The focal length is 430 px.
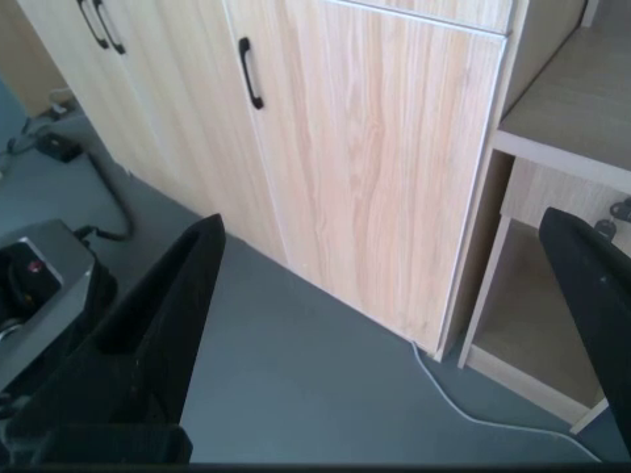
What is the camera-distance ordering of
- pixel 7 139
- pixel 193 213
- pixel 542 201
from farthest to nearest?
pixel 7 139
pixel 193 213
pixel 542 201

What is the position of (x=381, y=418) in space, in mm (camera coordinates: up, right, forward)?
(-404, 148, 943)

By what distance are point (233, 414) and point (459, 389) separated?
518 millimetres

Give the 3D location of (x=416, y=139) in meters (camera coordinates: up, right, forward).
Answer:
(0.134, 0.142, 0.603)

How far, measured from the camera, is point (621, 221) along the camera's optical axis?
1.629 ft

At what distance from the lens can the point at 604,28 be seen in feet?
2.104

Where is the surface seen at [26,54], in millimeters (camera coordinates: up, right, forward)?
(630, -995, 1569)

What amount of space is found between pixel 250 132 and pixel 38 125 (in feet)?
4.156

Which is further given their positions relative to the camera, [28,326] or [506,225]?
[28,326]

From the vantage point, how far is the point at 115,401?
0.076 m

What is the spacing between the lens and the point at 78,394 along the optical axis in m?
0.076

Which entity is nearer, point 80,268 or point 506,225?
point 506,225

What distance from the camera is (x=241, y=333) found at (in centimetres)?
109.9

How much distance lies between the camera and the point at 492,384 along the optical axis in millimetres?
971

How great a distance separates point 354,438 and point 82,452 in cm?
95.6

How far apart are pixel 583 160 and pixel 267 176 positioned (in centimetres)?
58.3

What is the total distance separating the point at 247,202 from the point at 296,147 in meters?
0.289

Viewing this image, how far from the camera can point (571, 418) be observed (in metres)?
0.881

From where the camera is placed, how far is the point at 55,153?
1.533 metres

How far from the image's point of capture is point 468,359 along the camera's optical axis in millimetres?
980

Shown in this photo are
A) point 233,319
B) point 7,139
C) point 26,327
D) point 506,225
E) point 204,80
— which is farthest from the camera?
point 7,139

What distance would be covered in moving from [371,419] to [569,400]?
409 mm

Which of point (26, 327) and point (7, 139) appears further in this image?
point (7, 139)
